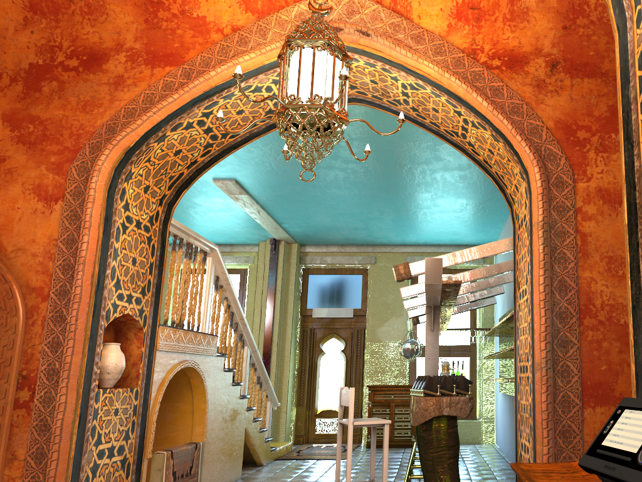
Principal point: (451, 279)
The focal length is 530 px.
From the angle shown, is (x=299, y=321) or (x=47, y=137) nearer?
(x=47, y=137)

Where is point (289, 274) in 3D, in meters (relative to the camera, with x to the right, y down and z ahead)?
(-3.56, -0.11, 11.85)

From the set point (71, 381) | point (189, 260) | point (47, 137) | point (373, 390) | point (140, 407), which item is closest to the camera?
point (71, 381)

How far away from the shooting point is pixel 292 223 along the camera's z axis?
34.7ft

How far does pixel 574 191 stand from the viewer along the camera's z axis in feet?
14.9

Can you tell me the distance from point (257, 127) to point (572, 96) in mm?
3195

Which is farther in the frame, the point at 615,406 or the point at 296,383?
the point at 296,383

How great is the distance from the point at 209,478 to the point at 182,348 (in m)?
1.92

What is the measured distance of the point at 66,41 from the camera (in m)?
4.62

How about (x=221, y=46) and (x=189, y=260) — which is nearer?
(x=221, y=46)

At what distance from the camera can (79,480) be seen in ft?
13.7

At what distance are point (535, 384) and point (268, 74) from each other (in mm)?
3663

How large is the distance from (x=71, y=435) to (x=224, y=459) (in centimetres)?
332

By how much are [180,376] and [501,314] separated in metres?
6.35

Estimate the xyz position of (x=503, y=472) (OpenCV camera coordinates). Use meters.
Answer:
(0.87, 2.94, 8.12)

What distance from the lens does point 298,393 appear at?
11835 mm

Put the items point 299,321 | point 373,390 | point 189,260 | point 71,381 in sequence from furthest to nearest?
point 299,321
point 373,390
point 189,260
point 71,381

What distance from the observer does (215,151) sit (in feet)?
18.0

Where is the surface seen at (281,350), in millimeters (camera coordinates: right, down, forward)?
(-3620, 1538, 11552)

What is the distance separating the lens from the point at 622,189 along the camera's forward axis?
2.37 m

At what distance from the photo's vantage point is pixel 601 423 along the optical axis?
4.20 m

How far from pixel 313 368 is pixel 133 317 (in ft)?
24.1

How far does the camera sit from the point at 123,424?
4.77 m
